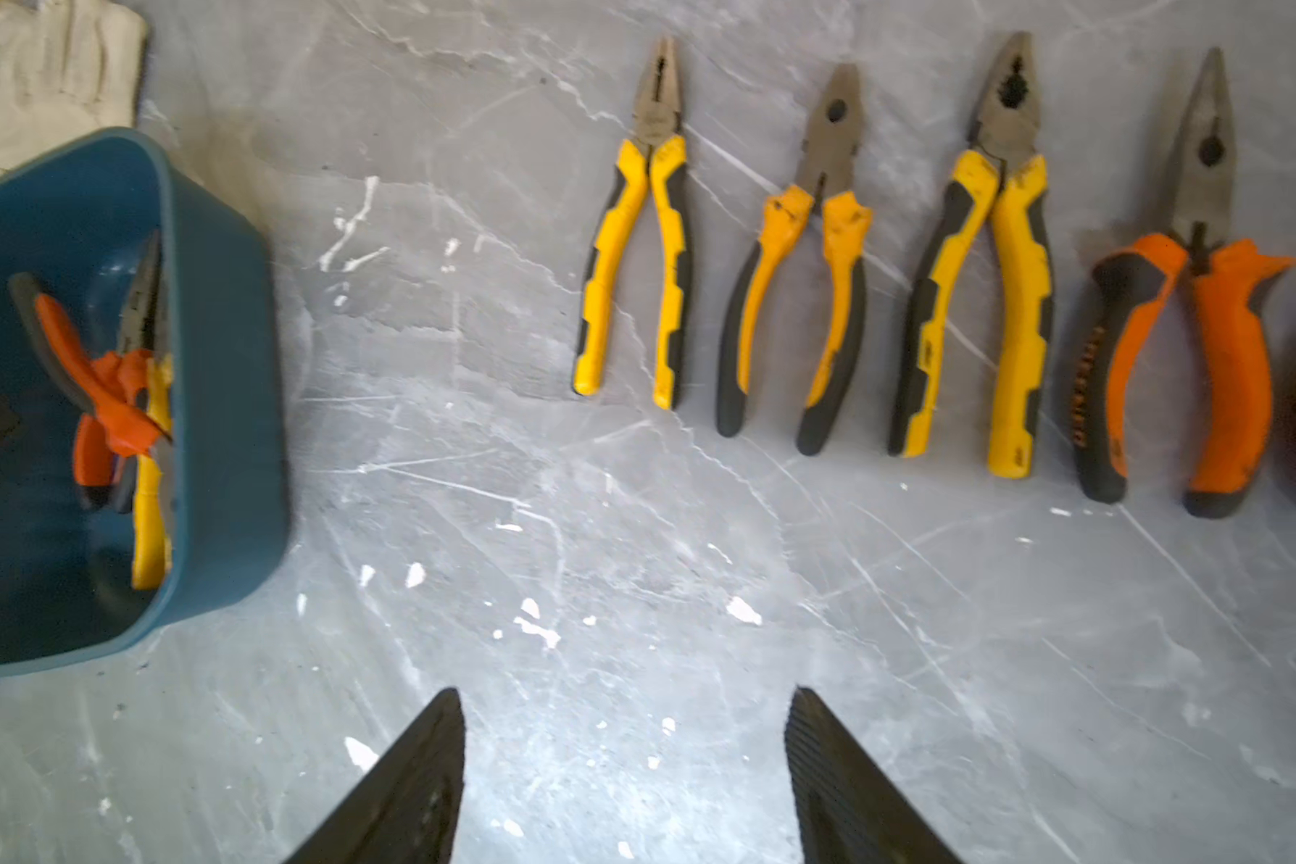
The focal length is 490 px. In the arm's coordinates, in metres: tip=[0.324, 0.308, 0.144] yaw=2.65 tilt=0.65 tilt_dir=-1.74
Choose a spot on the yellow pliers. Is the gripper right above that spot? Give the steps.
Yellow pliers: pixel (999, 183)
Spot straight below the gripper: (685, 602)
Error right in the image ≈ 0.134 m
Error up in the image ≈ 0.166 m
Image right, in the arm's axes = (cos(yaw), sin(yaw)) = (cos(2.65), sin(2.65)) = (-0.882, 0.472)
Image up, in the arm's axes = (-sin(yaw), cos(yaw)) = (-0.472, -0.882)
Move = error right × image right + error up × image up = 0.134 × (-0.882, 0.472) + 0.166 × (-0.472, -0.882) = (-0.197, -0.083) m
Target = tip + move = (0.324, 0.308) + (-0.197, -0.083) = (0.127, 0.225) m
Distance to move = √((-0.197)² + (-0.083)²) = 0.214 m
Lined up (within 0.02 m)? 0.214 ≥ 0.02, so no
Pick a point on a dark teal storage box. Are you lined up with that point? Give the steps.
Dark teal storage box: pixel (32, 599)
Spot straight below the gripper: (685, 602)
Error right in the image ≈ -0.345 m
Error up in the image ≈ -0.008 m
Image right, in the arm's axes = (cos(yaw), sin(yaw)) = (cos(2.65), sin(2.65)) = (-0.882, 0.472)
Image up, in the arm's axes = (-sin(yaw), cos(yaw)) = (-0.472, -0.882)
Move = error right × image right + error up × image up = -0.345 × (-0.882, 0.472) + (-0.008) × (-0.472, -0.882) = (0.308, -0.156) m
Target = tip + move = (0.324, 0.308) + (0.308, -0.156) = (0.632, 0.152) m
Distance to move = √(0.308² + (-0.156)²) = 0.345 m
Lined up (within 0.02 m)? 0.345 ≥ 0.02, so no
